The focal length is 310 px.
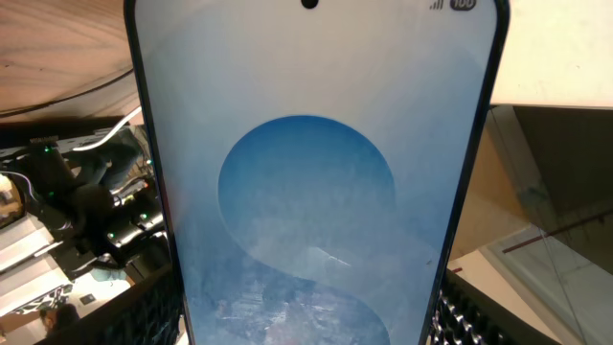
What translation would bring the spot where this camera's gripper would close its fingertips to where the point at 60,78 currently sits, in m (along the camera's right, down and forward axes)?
(-0.280, -0.141, 0.253)

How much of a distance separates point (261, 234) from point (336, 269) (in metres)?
0.02

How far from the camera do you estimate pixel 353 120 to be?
70 millimetres

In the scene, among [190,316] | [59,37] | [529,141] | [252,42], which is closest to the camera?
[252,42]

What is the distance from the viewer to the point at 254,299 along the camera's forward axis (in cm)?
9.1

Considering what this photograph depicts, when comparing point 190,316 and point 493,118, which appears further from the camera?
point 493,118

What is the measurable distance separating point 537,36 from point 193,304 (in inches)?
26.22

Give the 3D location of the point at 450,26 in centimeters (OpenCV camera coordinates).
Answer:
(2.8, -2.9, 6.2)

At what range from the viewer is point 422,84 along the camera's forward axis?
2.62 inches

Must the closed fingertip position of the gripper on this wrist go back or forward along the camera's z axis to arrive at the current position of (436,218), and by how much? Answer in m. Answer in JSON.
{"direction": "back", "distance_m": 0.018}

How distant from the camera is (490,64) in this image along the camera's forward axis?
0.06 m

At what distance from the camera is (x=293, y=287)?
8.9 cm

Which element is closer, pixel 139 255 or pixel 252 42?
pixel 252 42

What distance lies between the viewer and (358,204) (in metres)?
0.08

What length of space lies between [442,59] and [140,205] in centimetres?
46.3

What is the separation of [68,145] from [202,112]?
0.54 m

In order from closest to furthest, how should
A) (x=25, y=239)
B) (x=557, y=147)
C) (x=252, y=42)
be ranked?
(x=252, y=42), (x=25, y=239), (x=557, y=147)

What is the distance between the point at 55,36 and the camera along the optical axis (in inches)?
10.84

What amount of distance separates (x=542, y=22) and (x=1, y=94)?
0.74 m

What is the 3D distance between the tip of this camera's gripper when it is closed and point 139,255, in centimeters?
42.9

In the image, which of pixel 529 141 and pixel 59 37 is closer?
pixel 59 37

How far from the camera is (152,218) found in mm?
436

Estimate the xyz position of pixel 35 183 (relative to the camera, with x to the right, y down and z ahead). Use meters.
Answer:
(-0.370, 0.014, 0.417)

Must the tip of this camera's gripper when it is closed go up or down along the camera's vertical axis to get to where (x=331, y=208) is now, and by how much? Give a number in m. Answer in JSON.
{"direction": "up", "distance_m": 0.025}

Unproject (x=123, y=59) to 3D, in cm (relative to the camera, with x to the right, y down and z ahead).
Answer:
(-23.1, -14.1, 38.4)

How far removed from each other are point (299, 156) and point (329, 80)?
0.02 meters

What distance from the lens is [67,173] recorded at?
44.8 centimetres
